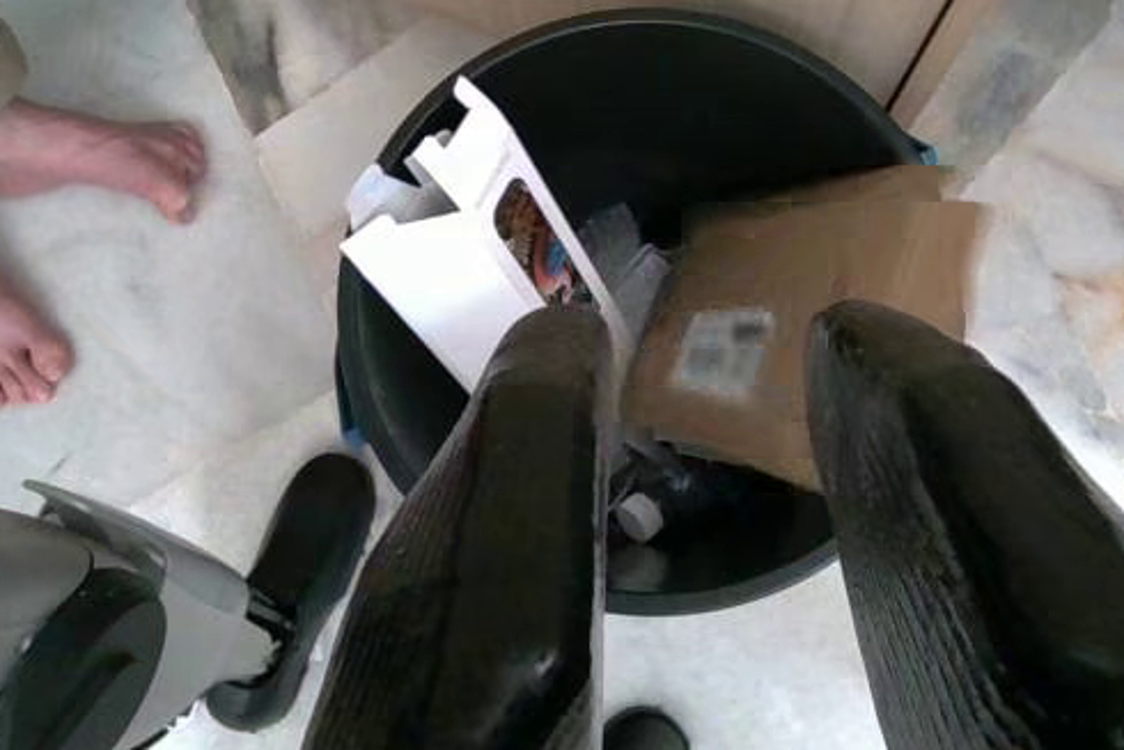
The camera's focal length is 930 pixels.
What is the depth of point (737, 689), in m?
0.652
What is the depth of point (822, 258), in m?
0.485
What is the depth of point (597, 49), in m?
0.511
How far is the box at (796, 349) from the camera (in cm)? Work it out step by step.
Actual span: about 16.1 cm
Edge pixels: (759, 470), (851, 177)
Apparent span = sqrt((851 - 759)^2 + (470 - 177)^2) = 307 px
Depth = focal length * actual span / apparent span = 930 * 16.1 / 307 = 48.8 cm
